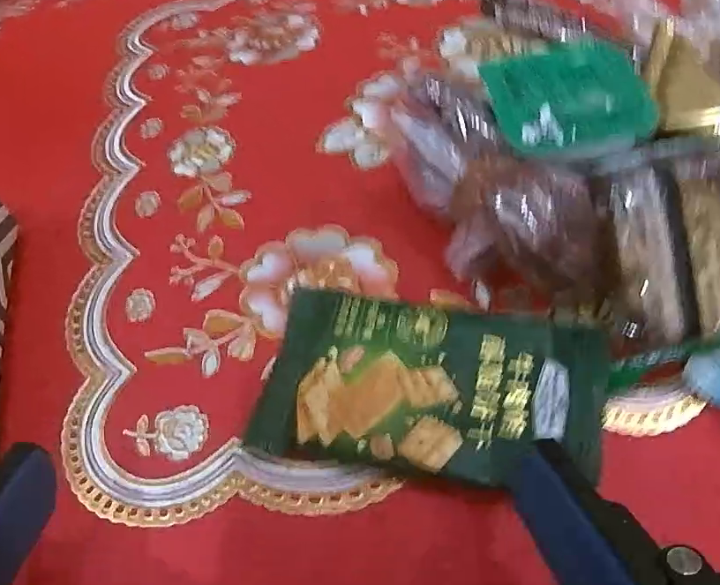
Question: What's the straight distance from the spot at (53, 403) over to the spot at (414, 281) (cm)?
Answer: The segment joining the spot at (53, 403) and the spot at (414, 281) has a length of 12.3 centimetres.

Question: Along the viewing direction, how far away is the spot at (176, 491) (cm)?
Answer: From where the picture was taken, the spot at (176, 491) is about 13.9 centimetres away.

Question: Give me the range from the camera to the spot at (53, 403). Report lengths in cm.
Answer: The z-distance from the camera to the spot at (53, 403) is 15.4 centimetres.

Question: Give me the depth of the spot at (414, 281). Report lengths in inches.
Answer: In this image, the depth of the spot at (414, 281) is roughly 6.7 inches.

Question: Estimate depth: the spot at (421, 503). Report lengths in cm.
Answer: From the viewpoint of this photo, the spot at (421, 503) is 13.7 centimetres away.

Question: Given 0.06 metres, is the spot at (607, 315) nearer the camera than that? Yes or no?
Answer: No

